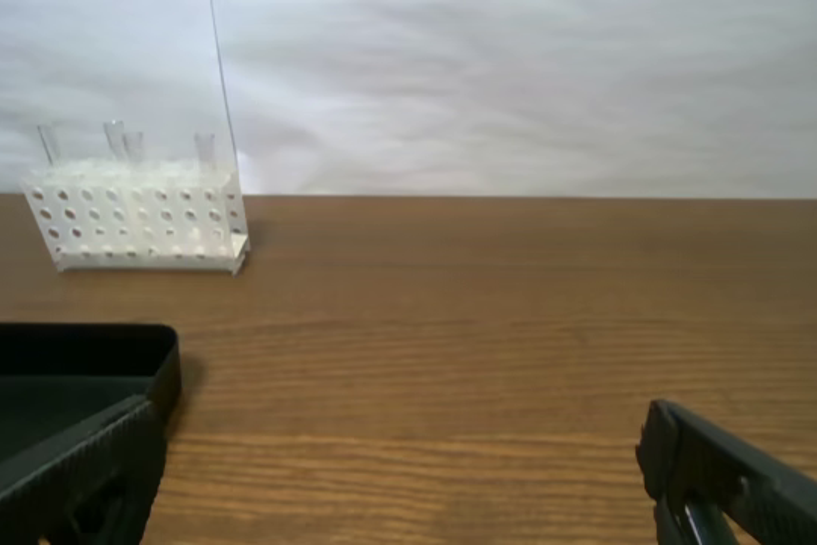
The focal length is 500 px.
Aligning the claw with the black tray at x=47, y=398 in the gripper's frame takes 25cm to the left and 16cm down.
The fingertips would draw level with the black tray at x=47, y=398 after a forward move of 18cm.
